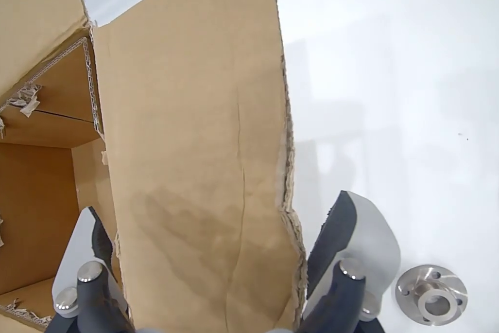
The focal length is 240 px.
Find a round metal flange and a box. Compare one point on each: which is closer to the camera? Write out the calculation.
Round metal flange: at (432, 295), depth ≈ 19.4 cm
Box: at (185, 81), depth ≈ 12.5 cm
Comparison: 12.5 < 19.4
Answer: box
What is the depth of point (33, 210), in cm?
37.1
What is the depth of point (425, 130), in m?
0.20
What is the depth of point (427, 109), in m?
0.20
